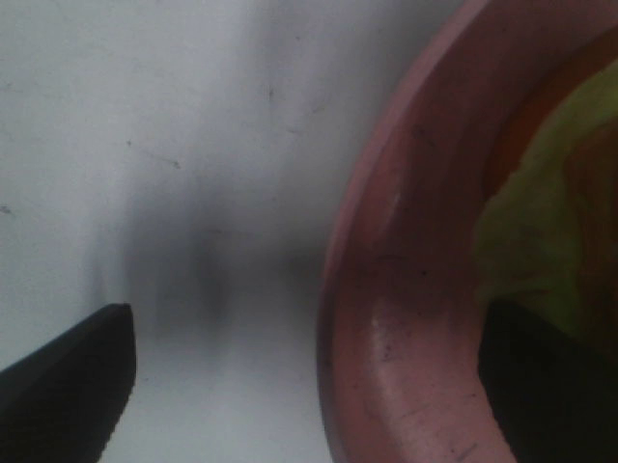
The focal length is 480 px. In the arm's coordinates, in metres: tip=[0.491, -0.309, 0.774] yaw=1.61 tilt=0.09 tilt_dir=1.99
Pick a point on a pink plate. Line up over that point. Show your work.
Pink plate: pixel (386, 289)
Spot straight below the gripper: (302, 301)
Error right in the image ≈ 0.019 m
Error up in the image ≈ 0.010 m
Image right, in the arm's axes = (cos(yaw), sin(yaw)) = (cos(1.61), sin(1.61)) = (-0.039, 0.999)
Image up, in the arm's axes = (-sin(yaw), cos(yaw)) = (-0.999, -0.039)
Move = error right × image right + error up × image up = 0.019 × (-0.039, 0.999) + 0.010 × (-0.999, -0.039) = (-0.011, 0.019) m
Target = tip + move = (0.491, -0.309) + (-0.011, 0.019) = (0.480, -0.290) m
Distance to move = √((-0.011)² + 0.019²) = 0.022 m
Lined up before moving (within 0.02 m)? 0.022 ≥ 0.02, so no
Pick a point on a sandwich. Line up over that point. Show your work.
Sandwich: pixel (541, 221)
Spot straight below the gripper: (302, 301)
Error right in the image ≈ 0.052 m
Error up in the image ≈ 0.032 m
Image right, in the arm's axes = (cos(yaw), sin(yaw)) = (cos(1.61), sin(1.61)) = (-0.039, 0.999)
Image up, in the arm's axes = (-sin(yaw), cos(yaw)) = (-0.999, -0.039)
Move = error right × image right + error up × image up = 0.052 × (-0.039, 0.999) + 0.032 × (-0.999, -0.039) = (-0.034, 0.051) m
Target = tip + move = (0.491, -0.309) + (-0.034, 0.051) = (0.457, -0.258) m
Distance to move = √((-0.034)² + 0.051²) = 0.061 m
Lined up before moving (within 0.02 m)? 0.061 ≥ 0.02, so no
